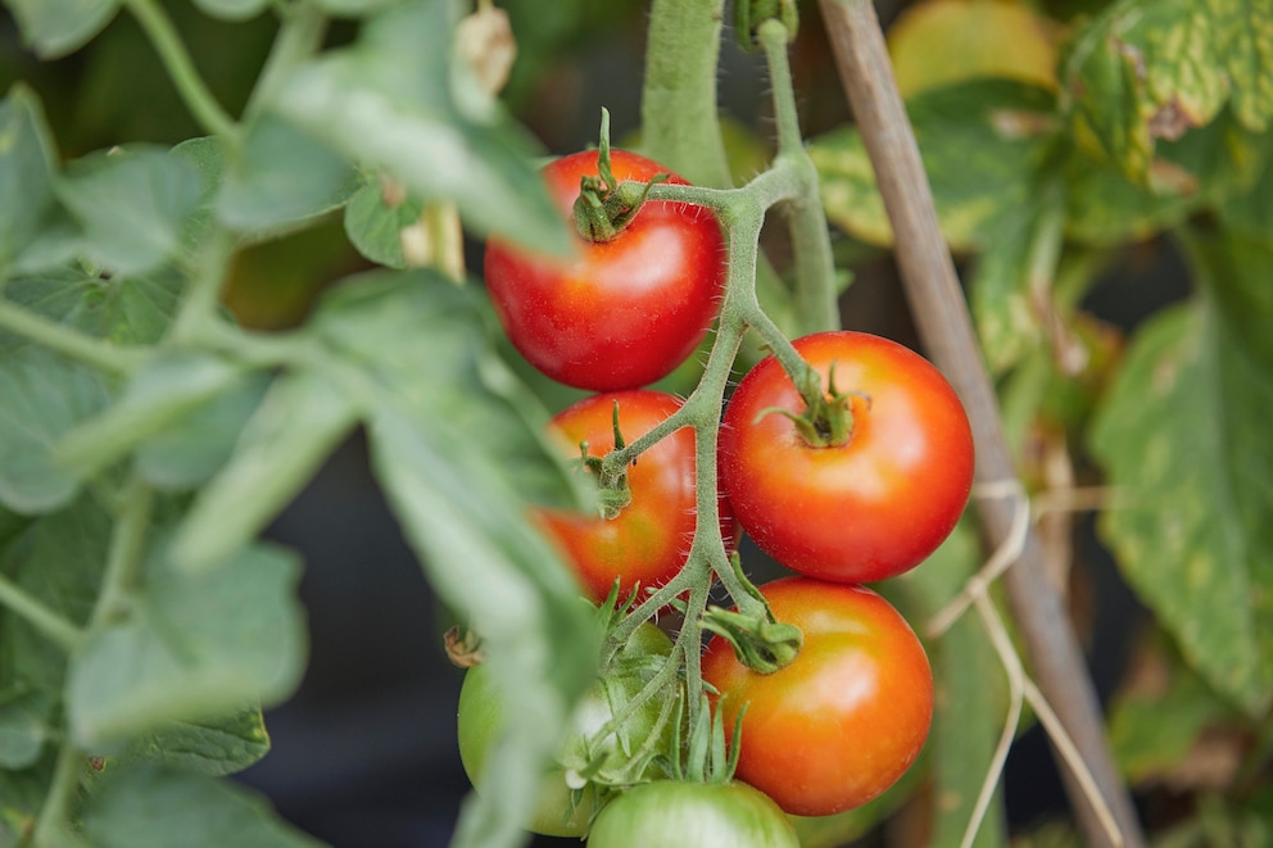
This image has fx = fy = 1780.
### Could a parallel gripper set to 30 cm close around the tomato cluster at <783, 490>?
Yes

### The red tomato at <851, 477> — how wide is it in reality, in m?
0.064 m

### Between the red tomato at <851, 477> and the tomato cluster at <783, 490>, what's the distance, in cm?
1.7 cm

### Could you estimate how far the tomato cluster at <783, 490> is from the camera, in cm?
44.9 cm

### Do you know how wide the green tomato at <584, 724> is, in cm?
5.1 cm

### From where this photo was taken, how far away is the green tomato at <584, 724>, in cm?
44.0 cm

